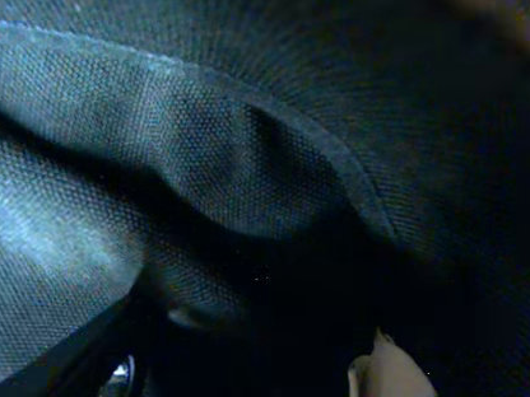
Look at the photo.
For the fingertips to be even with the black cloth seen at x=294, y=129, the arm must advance 0.013 m.
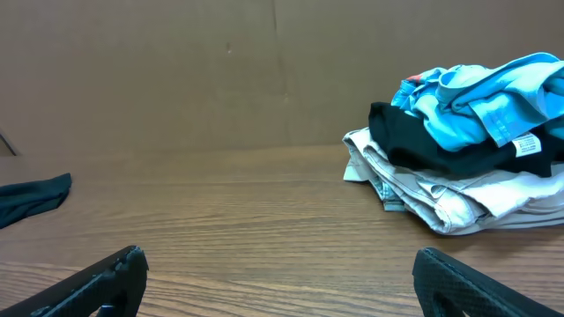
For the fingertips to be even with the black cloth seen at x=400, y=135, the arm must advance 0.260 m.
